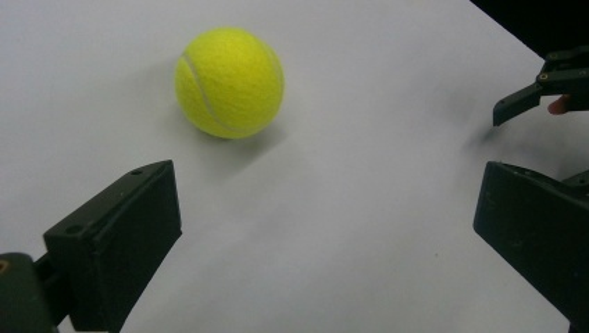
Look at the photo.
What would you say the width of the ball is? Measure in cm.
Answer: About 6.3 cm.
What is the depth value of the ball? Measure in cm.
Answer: About 16.1 cm.
